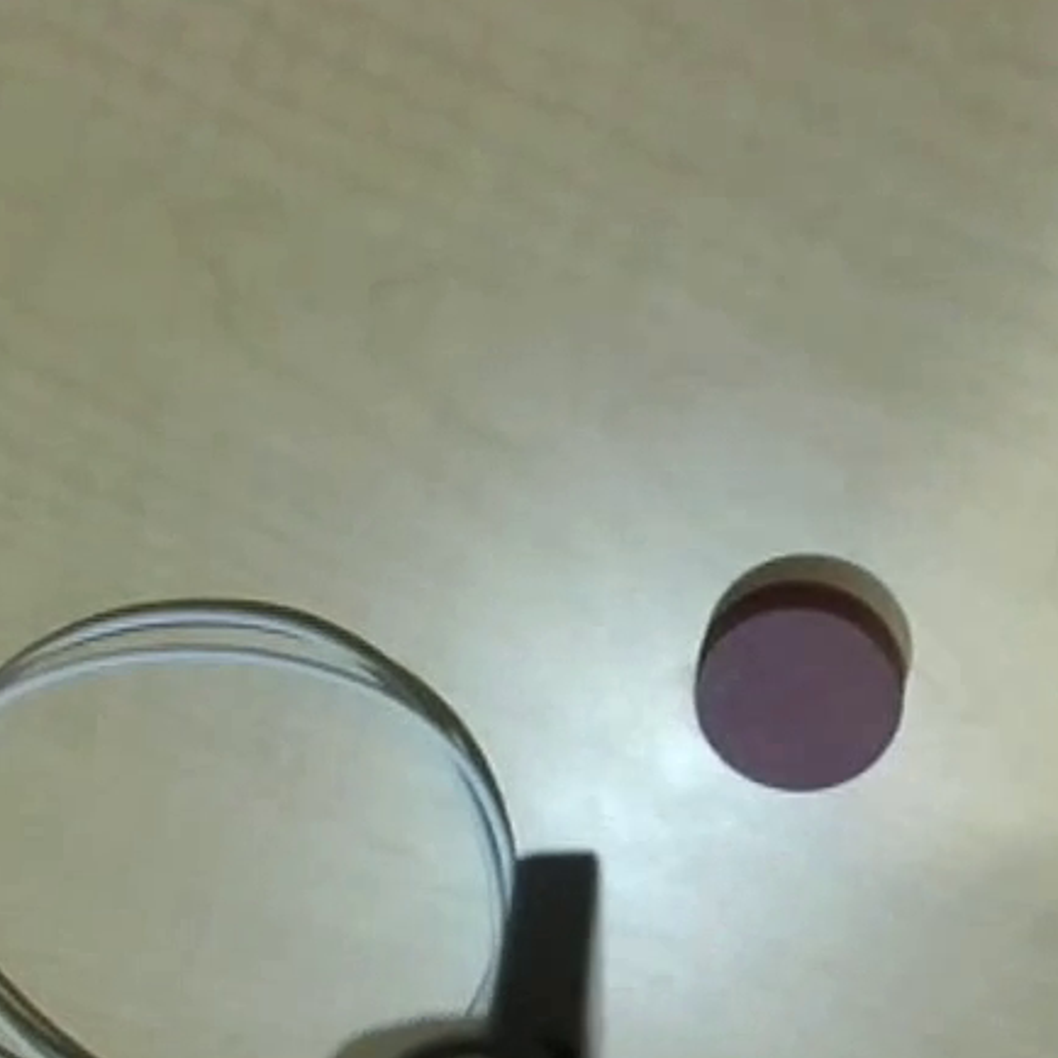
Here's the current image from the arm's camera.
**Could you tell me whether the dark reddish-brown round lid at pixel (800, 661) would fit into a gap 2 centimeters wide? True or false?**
false

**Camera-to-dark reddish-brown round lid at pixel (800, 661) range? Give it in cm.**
34

